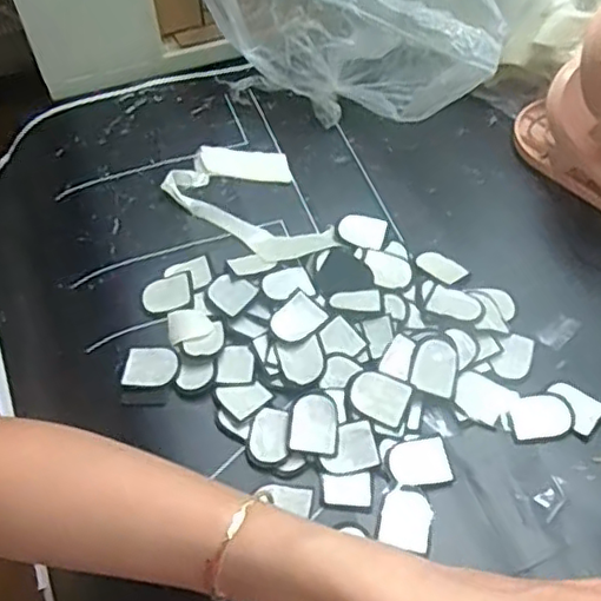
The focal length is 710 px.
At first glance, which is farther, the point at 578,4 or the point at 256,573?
the point at 578,4

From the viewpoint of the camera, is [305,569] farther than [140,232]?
No

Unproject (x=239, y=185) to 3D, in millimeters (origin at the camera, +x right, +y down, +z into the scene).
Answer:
(-43, -81, 491)

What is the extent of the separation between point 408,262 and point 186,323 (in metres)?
0.143

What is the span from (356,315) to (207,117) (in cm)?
20.8

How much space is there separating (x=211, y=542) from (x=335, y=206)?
24.4 centimetres

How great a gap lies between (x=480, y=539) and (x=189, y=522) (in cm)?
15.3

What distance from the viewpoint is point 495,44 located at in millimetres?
405

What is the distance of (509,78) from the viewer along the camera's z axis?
1.678 ft

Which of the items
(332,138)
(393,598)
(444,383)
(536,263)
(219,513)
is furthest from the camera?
(332,138)

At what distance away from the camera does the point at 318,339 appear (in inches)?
15.94

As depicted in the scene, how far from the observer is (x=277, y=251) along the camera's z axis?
450 millimetres

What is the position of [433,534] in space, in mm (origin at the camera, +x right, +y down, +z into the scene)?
(66, 117, 364)

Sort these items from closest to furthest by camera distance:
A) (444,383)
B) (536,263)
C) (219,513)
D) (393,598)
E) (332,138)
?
(393,598)
(219,513)
(444,383)
(536,263)
(332,138)

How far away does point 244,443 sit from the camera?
388 millimetres

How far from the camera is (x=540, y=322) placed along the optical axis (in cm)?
42.7

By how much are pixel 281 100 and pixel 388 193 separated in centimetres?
12.1

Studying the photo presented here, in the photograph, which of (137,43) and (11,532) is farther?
(137,43)

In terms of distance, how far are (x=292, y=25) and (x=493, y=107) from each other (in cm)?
16.0

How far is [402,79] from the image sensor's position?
52.5 centimetres

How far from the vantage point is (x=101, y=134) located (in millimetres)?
514

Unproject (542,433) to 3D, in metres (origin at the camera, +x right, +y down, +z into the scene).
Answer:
(0.129, 0.070, 0.387)

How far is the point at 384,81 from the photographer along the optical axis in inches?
20.54
